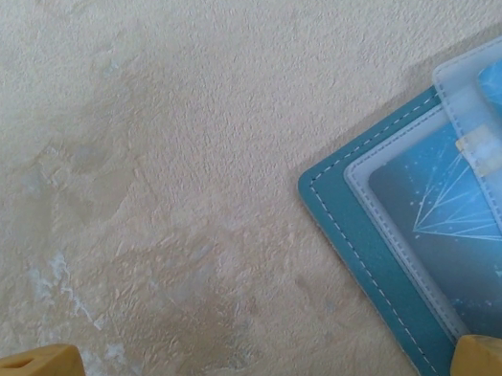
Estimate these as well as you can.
From the fingertips, the distance to the wallet comes to 5.8 centimetres.
